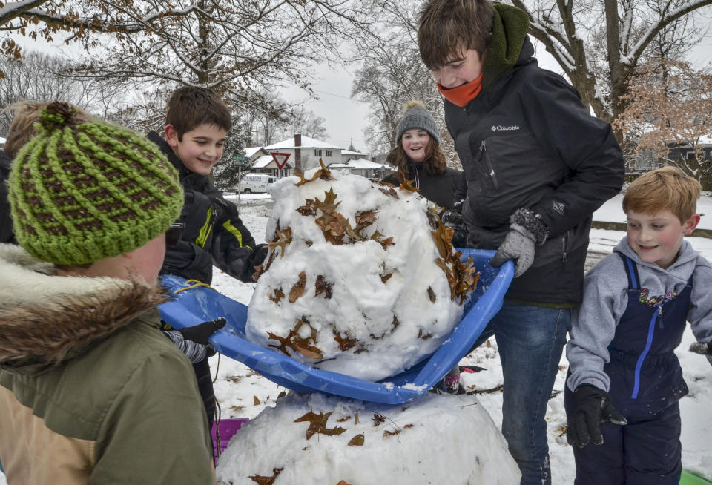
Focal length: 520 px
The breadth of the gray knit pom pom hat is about 22 cm.
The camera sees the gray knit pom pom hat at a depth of 275 cm.
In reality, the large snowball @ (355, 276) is 57 cm wide.
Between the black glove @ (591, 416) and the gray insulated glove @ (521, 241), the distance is 57 cm.
